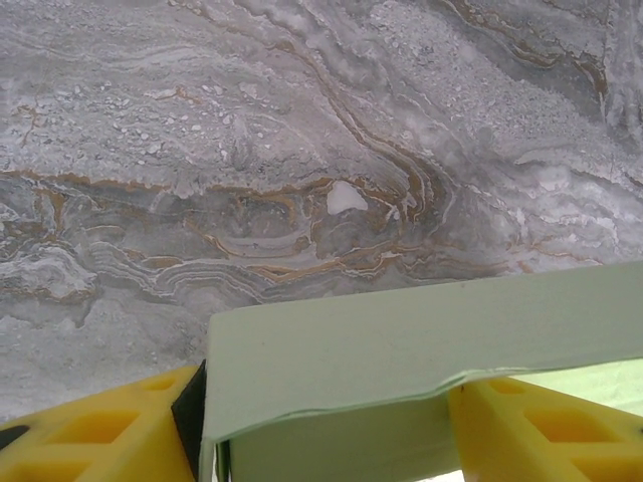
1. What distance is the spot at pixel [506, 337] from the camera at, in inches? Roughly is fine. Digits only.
3
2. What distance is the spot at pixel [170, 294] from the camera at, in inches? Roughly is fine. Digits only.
7
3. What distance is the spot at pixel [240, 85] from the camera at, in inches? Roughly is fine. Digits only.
8
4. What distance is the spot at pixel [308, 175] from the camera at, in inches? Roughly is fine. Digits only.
8
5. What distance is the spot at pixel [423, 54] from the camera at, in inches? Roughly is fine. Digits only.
9
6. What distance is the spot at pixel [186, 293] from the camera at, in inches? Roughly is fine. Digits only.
7
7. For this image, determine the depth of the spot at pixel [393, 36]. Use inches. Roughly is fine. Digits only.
9
